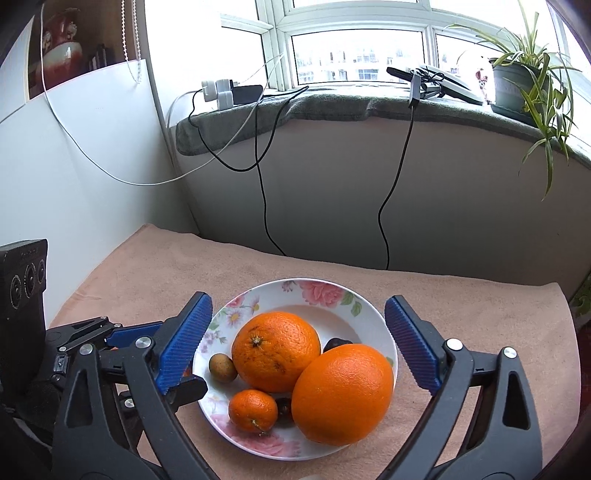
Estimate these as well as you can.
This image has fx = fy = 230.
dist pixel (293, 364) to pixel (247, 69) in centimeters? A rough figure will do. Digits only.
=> 103
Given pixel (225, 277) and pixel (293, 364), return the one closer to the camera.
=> pixel (293, 364)
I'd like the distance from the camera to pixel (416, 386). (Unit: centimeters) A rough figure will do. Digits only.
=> 15
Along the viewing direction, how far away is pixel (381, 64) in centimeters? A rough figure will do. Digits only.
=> 79
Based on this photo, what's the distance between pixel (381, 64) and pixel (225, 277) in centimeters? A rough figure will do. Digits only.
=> 110
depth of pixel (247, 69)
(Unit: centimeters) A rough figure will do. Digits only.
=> 77
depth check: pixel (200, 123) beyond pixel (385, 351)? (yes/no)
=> Yes
